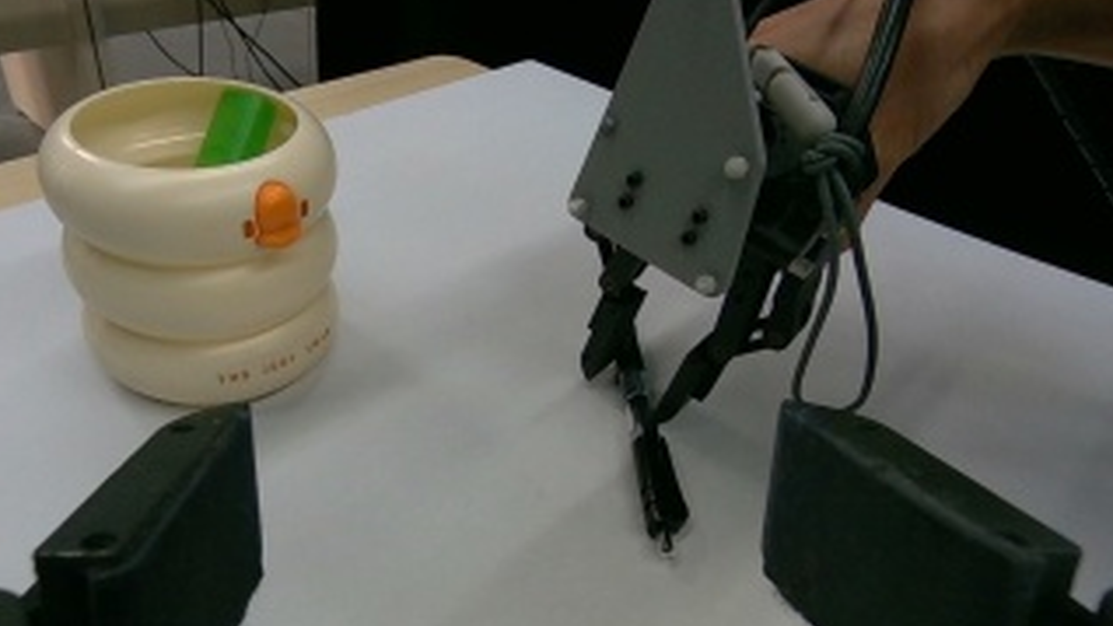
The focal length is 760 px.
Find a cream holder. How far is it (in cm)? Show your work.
Pixel: (201, 246)
Opposite edges: (64, 241), (334, 241)
Apparent size = 334 − 64 = 270 px
Actual size ≈ 9.4 cm
Distance from the camera = focal length × actual size ÷ apparent size = 760 × 9.4 ÷ 270 = 26.5 cm
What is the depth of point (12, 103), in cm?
205.7
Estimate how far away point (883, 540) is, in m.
0.079
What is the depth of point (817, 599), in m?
0.090
